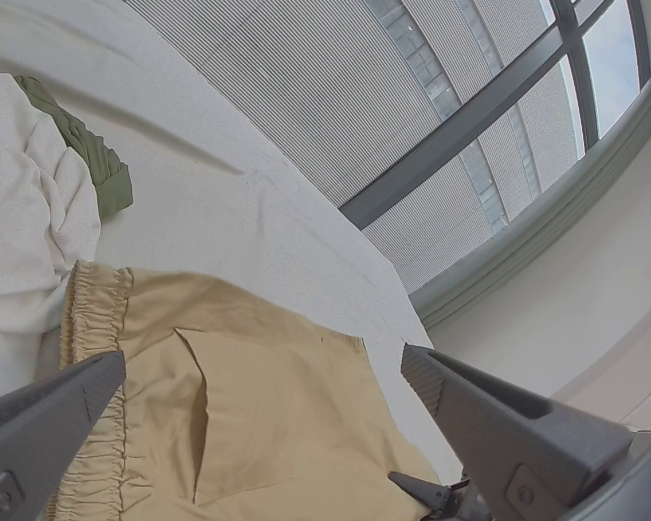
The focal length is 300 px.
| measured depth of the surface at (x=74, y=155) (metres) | 0.157 |
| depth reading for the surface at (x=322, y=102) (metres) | 1.104 |
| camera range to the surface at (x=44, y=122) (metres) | 0.146 |
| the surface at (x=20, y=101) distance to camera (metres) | 0.134 |
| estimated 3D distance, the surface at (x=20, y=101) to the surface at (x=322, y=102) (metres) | 1.125 |
